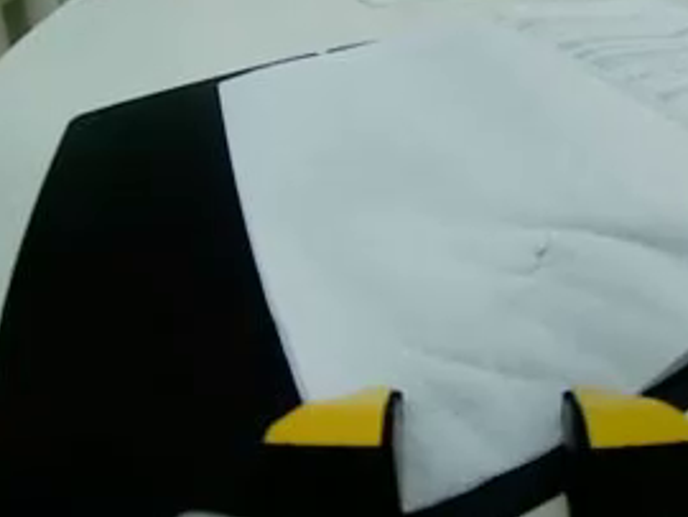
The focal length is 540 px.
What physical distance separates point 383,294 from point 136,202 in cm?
13.1

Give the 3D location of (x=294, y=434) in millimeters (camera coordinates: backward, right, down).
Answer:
(-100, -11, 34)

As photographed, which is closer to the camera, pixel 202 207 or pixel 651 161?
pixel 651 161

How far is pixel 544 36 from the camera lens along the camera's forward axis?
30.0 centimetres

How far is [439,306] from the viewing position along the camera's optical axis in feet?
0.508

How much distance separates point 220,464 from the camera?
0.129 metres

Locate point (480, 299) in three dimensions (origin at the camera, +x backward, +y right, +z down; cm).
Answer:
(-15.3, 3.9, 1.2)

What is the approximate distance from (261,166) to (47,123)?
20.9 cm

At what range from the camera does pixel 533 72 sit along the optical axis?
0.861ft

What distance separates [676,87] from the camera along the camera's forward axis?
0.732 feet

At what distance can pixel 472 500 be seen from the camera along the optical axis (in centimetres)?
11.1

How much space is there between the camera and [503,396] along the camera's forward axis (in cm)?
12.7

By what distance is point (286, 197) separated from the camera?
0.705 feet

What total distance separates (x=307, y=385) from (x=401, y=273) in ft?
0.160

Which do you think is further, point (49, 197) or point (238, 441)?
point (49, 197)

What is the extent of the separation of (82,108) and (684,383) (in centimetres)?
38.4

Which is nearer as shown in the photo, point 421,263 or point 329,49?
point 421,263

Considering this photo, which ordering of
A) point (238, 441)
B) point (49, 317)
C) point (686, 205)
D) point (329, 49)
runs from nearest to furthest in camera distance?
1. point (238, 441)
2. point (686, 205)
3. point (49, 317)
4. point (329, 49)

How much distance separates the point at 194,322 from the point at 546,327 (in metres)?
0.107

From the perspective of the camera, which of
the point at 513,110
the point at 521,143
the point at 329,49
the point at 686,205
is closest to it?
the point at 686,205

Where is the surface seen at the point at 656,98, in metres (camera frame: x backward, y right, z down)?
(-0.218, 0.149, -0.075)

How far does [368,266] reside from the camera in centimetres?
17.4

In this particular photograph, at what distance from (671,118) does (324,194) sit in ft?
0.518
